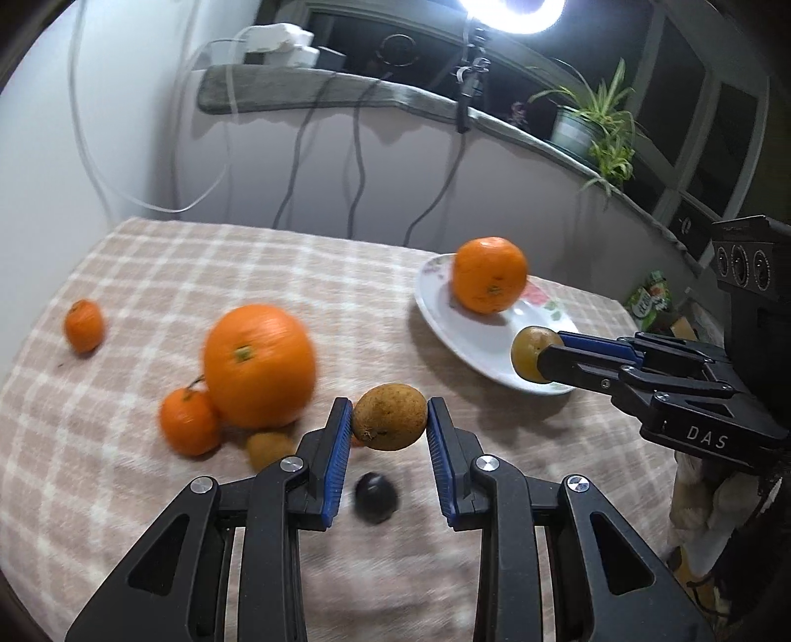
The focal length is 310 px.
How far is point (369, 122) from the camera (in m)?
0.386
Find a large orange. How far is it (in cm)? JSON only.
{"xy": [259, 359], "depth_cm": 11.9}
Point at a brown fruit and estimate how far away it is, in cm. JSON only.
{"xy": [388, 418], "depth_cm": 10.6}
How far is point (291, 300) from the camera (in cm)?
24.0
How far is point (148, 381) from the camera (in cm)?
14.9
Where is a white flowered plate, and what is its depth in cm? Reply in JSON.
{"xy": [479, 340], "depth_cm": 26.2}
